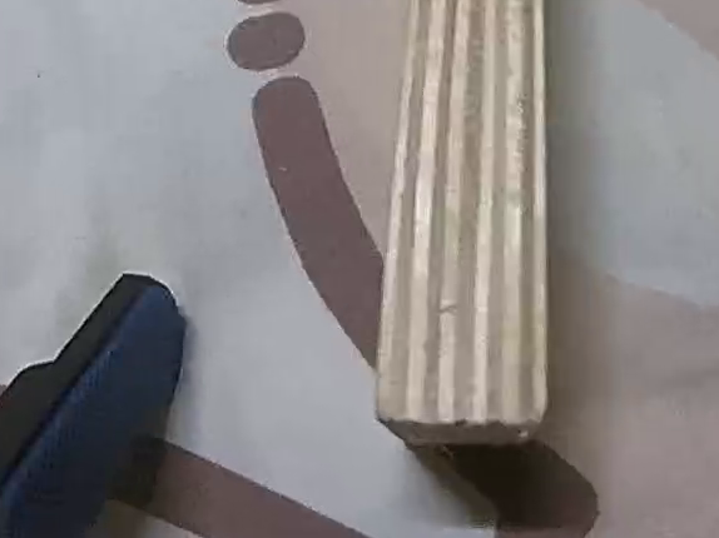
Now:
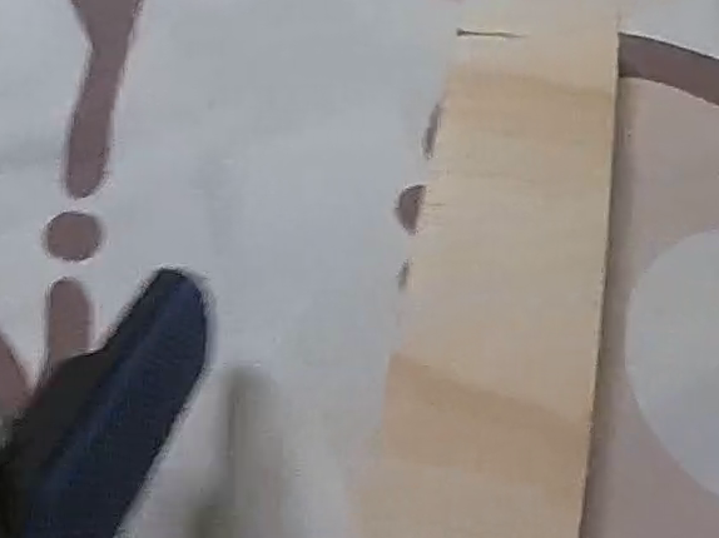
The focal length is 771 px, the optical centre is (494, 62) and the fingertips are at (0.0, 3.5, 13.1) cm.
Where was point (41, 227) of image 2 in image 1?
out of view
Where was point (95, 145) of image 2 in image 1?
out of view
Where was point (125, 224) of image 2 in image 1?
out of view
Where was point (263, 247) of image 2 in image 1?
[102, 39]
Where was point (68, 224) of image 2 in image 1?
out of view
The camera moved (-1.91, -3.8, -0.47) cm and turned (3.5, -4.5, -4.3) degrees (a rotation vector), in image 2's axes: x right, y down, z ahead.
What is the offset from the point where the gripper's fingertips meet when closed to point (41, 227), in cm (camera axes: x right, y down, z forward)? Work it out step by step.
In image 1: out of view, so can't triangulate
Depth by eye: about 14.3 cm
Right of the camera: about -9.8 cm
Down from the camera: about 3.6 cm
From the fingertips = (right, down, depth) - fingertips = (-9.8, 3.6, 14.3) - (0.0, 3.5, 13.1) = (-9.8, 0.1, 1.2) cm
Between the fingers? no
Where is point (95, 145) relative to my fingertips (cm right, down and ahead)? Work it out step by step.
In image 1: out of view, so can't triangulate
Depth by eye: about 15.5 cm
Right of the camera: about -8.9 cm
Down from the camera: about 1.9 cm
From the fingertips = (right, down, depth) - fingertips = (-8.9, 1.9, 15.5) - (0.0, 3.5, 13.1) = (-8.9, -1.6, 2.4) cm
Between the fingers? no
